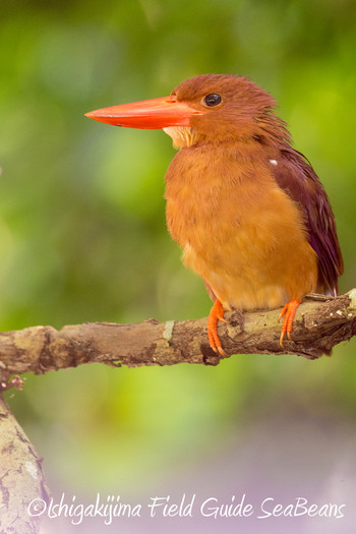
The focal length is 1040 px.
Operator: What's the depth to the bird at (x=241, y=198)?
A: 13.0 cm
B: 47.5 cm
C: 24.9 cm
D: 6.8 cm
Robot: B
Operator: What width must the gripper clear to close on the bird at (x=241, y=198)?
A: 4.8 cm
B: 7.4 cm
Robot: B
